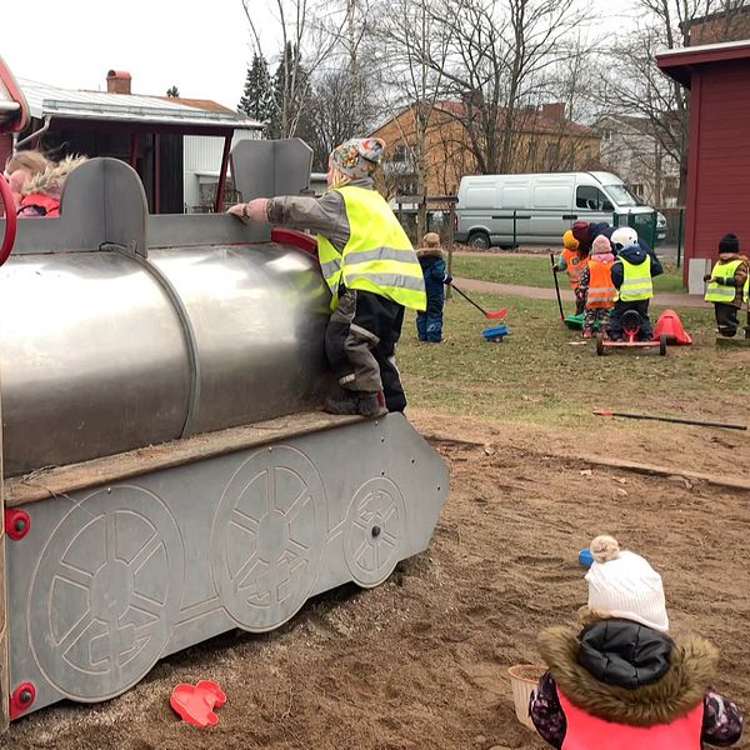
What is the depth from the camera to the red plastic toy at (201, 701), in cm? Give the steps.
Opposite edges: (169, 701), (226, 701)
Real size across the line of sight ≈ 19.3 cm
Size in pixels = 226 - 169 = 57 px
Focal length ≈ 1040 px
Distance from the camera = focal length × real size / size in pixels = 1040 × 19.3 / 57 = 352.1 cm
